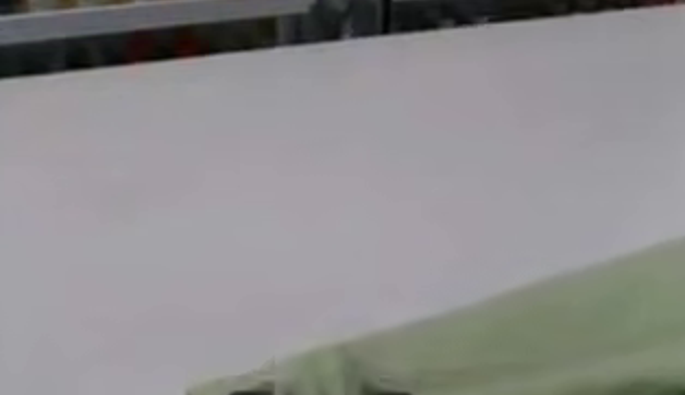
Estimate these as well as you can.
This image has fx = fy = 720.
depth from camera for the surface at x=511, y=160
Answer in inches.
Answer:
Approx. 18.7 in.
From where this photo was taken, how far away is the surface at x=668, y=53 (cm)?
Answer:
Approx. 65.0 cm.
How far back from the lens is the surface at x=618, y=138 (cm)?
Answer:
Approx. 50.6 cm.
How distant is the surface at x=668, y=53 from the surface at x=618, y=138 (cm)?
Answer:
Approx. 19.1 cm.
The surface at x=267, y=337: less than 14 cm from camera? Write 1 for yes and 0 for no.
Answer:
0
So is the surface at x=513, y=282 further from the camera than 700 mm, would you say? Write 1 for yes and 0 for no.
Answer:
0
